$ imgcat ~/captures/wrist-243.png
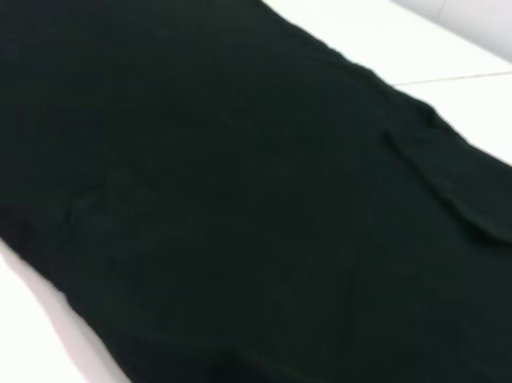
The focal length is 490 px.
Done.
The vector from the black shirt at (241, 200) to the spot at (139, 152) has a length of 8.7cm.
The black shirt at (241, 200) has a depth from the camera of 35.8cm.
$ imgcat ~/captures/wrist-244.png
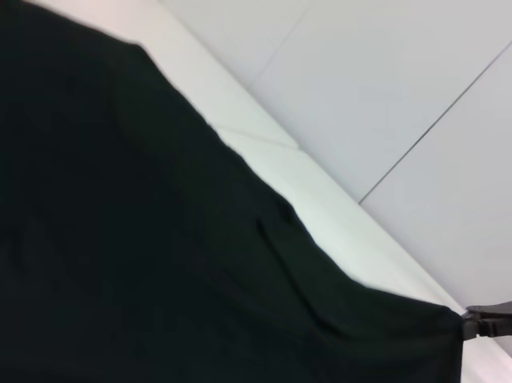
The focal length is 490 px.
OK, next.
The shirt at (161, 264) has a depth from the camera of 37.9cm.
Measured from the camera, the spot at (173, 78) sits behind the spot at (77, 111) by 31.1cm.
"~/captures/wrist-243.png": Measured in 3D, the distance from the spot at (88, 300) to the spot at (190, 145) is 17.7cm.
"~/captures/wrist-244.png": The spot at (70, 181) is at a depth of 38.9cm.
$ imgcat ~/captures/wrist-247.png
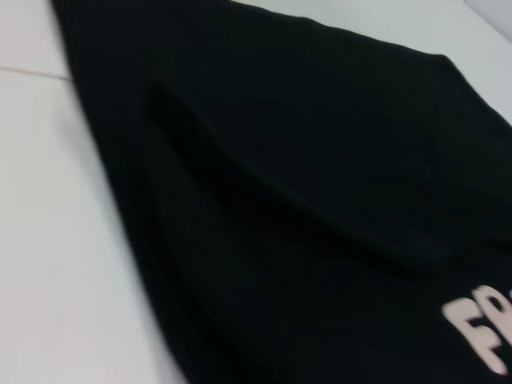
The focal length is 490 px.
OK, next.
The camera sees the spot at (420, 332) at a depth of 27.9cm.
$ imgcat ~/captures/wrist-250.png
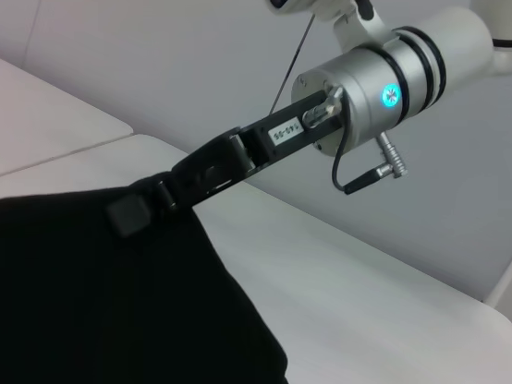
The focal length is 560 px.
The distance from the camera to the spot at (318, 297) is 56.1cm.
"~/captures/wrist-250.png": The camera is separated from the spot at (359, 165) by 74.1cm.
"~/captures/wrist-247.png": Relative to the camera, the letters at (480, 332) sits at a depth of 30.2cm.
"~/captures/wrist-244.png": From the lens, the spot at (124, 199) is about 41.8cm away.
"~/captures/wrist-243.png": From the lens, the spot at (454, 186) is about 45.9cm away.
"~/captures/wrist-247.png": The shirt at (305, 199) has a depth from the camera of 31.9cm.
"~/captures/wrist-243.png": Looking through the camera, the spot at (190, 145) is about 40.1cm away.
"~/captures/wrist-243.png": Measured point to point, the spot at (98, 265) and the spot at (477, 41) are 89.3cm apart.
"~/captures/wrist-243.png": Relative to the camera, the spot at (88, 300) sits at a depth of 25.7cm.
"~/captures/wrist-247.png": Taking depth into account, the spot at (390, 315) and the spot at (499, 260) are 14.4cm apart.
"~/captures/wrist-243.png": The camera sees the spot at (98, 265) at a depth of 27.5cm.
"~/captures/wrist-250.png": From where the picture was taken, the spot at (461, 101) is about 68.4cm away.
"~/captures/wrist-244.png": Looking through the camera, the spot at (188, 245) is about 42.5cm away.
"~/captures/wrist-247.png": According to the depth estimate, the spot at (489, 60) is 77.1cm from the camera.
